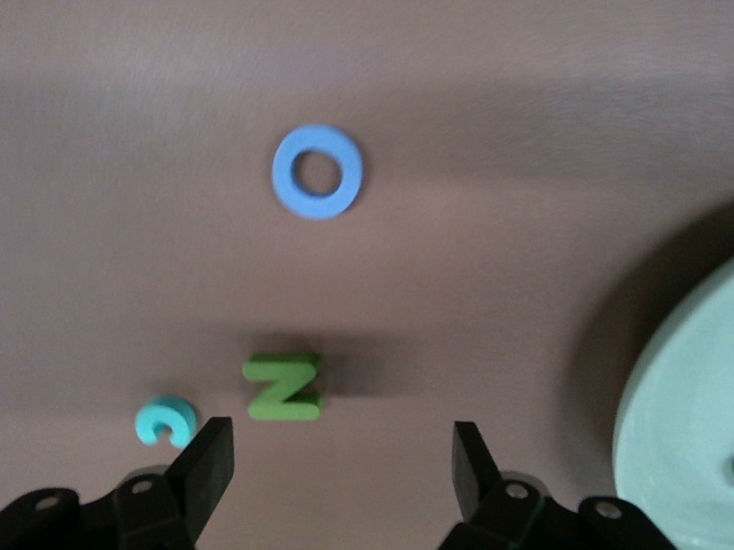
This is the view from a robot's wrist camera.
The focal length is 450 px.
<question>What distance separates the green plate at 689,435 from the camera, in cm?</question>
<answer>19.8 centimetres</answer>
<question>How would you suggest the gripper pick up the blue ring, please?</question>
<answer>Gently grip its outer edges from opposite sides.</answer>
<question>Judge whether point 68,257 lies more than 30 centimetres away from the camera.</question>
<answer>no</answer>
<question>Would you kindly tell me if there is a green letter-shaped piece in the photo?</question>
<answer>Yes, there is a green piece shaped like an N or a Z.</answer>
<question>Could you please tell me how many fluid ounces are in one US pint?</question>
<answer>16 US fluid ounces.</answer>
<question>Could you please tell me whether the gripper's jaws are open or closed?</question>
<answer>The gripper's jaws are open, with a gap between them.</answer>
